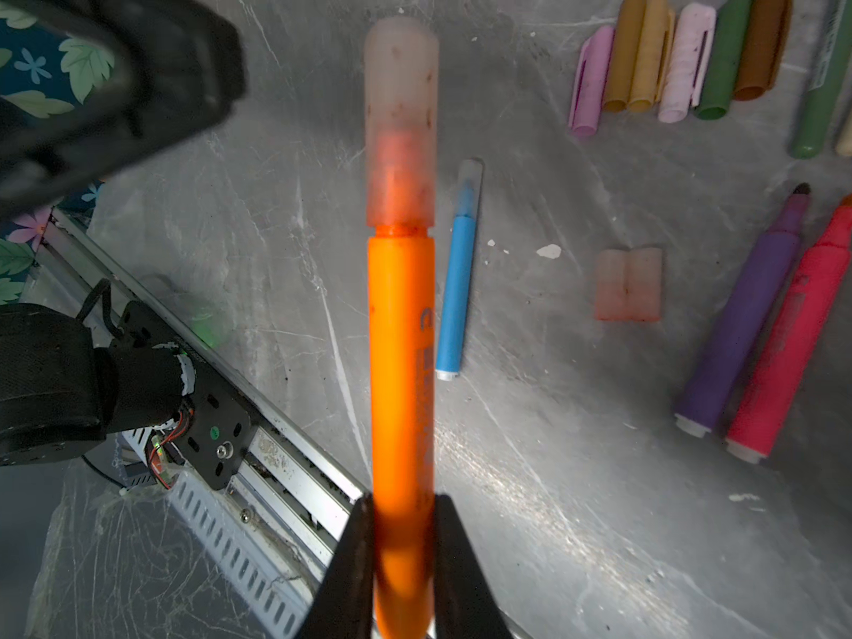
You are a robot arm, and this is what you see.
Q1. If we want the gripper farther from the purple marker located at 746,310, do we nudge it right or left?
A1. Left.

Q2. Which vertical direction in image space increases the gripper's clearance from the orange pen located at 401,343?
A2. Down.

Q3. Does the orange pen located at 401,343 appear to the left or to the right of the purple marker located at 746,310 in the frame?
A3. Left.

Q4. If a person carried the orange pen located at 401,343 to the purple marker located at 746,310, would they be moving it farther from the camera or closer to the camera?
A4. Farther.

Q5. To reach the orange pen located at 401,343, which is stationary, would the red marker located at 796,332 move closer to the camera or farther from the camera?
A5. Closer.

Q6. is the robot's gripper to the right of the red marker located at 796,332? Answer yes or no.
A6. No.

